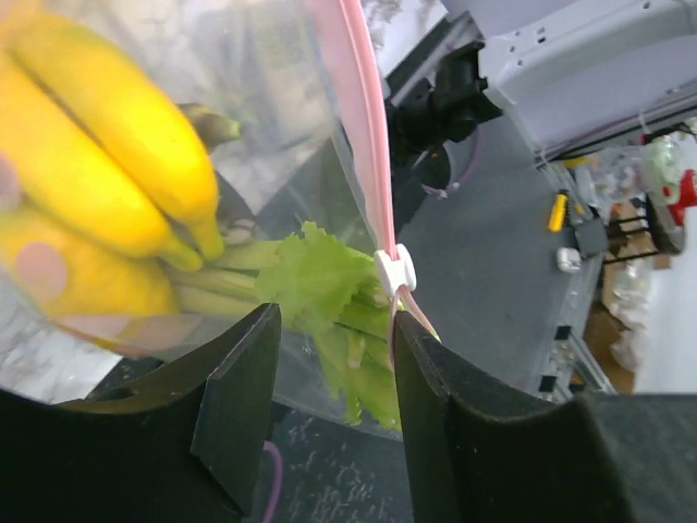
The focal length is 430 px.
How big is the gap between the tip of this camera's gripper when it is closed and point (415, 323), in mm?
34

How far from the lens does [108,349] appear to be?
0.33m

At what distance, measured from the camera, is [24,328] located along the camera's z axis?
30.6cm

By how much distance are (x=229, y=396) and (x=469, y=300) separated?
57.4 cm

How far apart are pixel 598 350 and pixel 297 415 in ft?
7.70

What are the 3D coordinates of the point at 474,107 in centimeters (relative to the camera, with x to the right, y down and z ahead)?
(13.7, -17.8, 47.3)

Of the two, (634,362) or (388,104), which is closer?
(388,104)

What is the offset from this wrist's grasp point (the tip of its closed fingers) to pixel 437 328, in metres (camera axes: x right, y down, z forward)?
(0.122, 0.065, 0.427)

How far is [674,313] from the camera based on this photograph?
248.2cm

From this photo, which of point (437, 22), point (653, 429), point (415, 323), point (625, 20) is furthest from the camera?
point (437, 22)

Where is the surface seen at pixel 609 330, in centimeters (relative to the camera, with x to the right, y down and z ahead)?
(143.8, 35.6, 235.7)

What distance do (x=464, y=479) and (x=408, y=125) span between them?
54.2 cm

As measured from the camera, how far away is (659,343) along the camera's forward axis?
2.44 metres

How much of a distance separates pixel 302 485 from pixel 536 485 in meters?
0.43

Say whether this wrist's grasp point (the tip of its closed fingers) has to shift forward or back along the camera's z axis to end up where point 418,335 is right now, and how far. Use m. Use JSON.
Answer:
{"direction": "back", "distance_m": 0.034}

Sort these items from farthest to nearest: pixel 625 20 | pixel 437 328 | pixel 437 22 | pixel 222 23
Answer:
pixel 437 22
pixel 437 328
pixel 222 23
pixel 625 20

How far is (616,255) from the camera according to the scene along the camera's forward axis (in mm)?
2504

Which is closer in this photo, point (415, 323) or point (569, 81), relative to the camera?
point (415, 323)

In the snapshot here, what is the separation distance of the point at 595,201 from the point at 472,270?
0.51 meters

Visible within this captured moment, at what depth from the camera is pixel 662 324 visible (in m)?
2.49

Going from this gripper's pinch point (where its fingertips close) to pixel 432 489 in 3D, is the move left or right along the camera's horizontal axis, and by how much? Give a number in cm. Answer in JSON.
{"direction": "right", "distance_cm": 2.1}

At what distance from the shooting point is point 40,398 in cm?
30.6

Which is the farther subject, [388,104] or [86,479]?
[388,104]

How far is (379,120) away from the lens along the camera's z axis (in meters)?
0.15

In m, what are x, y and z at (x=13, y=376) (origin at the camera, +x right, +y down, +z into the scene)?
(-0.239, 0.078, 0.298)

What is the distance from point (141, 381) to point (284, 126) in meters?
0.42

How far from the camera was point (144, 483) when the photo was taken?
0.06 m
